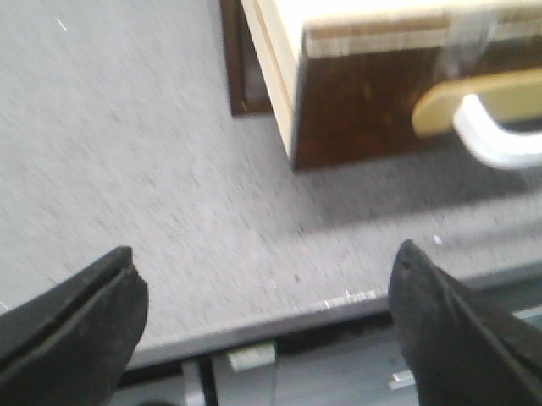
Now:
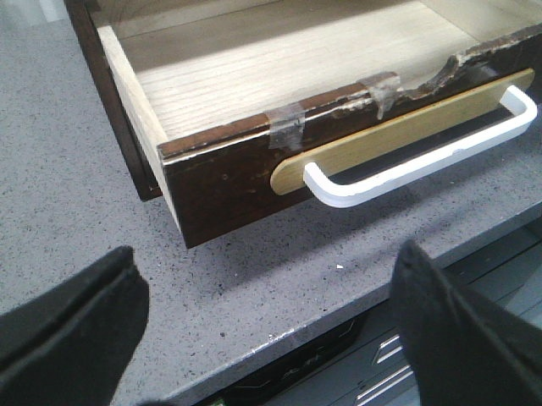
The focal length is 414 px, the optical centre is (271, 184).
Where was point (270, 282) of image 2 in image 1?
[355, 236]
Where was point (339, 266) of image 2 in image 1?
[436, 239]
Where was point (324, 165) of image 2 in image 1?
[486, 106]
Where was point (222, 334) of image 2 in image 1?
[296, 277]
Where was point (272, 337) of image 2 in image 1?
[348, 293]
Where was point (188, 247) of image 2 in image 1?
[295, 168]
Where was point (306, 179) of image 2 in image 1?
[460, 121]
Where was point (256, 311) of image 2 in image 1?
[335, 263]
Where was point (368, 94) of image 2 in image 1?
out of view
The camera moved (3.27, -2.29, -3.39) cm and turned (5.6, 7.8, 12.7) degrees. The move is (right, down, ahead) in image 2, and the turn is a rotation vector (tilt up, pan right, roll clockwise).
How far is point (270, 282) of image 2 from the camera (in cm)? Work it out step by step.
Match in image 1: (355, 236)
Lens distortion: small
With the camera's turn undone = (355, 236) rotated by (-5.6, -7.8, -12.7) degrees = (312, 262)
Parallax in x = 312 - 270 = 42 px
Pixels from centre = 312 - 271 = 41 px
Depth = (focal length · move right - pixels from centre · move ahead) / parallax = (414 · 3.27 - 41 · (-3.39)) / 42 = (1353.78 - (-138.99)) / 42 = 1492.77 / 42 = 35.5 cm
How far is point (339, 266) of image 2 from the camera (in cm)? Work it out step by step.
Match in image 1: (436, 239)
Lens distortion: small
With the camera's turn undone = (436, 239) rotated by (-5.6, -7.8, -12.7) degrees = (388, 246)
Parallax in x = 388 - 339 = 49 px
Pixels from centre = 388 - 271 = 117 px
Depth = (focal length · move right - pixels from centre · move ahead) / parallax = (414 · 3.27 - 117 · (-3.39)) / 49 = (1353.78 - (-396.63)) / 49 = 1750.41 / 49 = 35.7 cm
